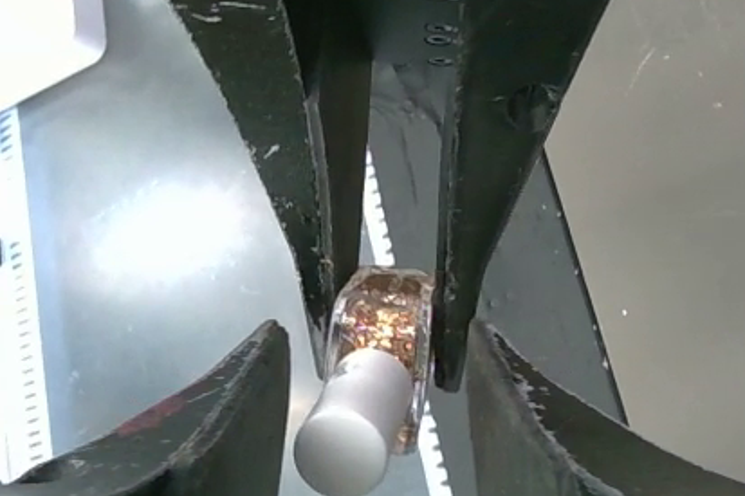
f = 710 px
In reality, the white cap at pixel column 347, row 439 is 0.014 m wide.
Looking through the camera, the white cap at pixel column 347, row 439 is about 0.109 m away.
